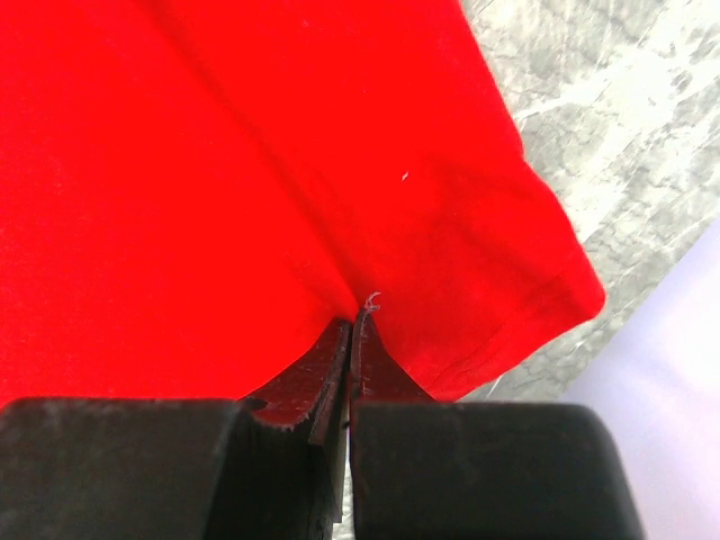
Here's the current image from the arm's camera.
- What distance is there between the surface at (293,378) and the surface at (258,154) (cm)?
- I'd say 6.4 centimetres.
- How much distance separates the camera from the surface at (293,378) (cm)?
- Close to 9.0 centimetres.
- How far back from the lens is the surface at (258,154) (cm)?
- Around 12.1 centimetres.
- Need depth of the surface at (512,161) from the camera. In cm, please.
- About 13.3 centimetres from the camera.
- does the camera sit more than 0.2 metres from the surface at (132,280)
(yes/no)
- No.
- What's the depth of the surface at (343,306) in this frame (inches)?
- Roughly 5.8 inches from the viewpoint.
